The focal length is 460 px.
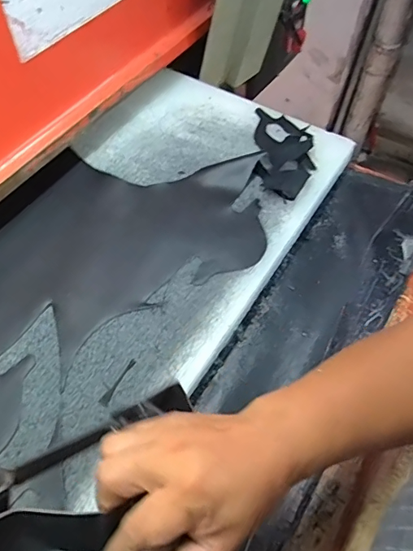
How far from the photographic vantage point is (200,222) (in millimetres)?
608

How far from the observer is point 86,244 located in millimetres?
568

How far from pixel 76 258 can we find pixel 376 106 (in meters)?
1.840

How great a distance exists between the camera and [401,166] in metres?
2.235

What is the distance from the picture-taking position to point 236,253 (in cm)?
58.3

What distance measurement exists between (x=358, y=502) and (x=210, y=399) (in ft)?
0.552

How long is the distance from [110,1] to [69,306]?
15.67 inches

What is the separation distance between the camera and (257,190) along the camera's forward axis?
64.3cm

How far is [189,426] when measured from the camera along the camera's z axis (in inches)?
12.38

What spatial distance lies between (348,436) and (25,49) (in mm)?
507

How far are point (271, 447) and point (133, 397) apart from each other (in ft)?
0.667

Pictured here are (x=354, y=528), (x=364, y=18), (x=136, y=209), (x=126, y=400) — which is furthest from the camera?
(x=364, y=18)

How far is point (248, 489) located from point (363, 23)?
171.3cm

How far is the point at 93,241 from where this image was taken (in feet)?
1.876

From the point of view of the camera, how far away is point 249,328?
0.569 m

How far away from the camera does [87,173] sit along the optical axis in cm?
64.5

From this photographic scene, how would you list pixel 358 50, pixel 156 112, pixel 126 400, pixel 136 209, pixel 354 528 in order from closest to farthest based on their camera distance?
pixel 354 528 → pixel 126 400 → pixel 136 209 → pixel 156 112 → pixel 358 50

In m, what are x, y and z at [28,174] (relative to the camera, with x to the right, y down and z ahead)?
(-0.227, -0.130, 0.580)

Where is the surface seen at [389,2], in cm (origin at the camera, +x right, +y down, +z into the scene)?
(60.7, -90.9, 147.6)

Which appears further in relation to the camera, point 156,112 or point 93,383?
point 156,112

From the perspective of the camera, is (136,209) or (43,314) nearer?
(43,314)

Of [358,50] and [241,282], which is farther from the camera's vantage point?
[358,50]

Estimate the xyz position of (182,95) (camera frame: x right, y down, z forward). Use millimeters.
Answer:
(-40, -299, 747)
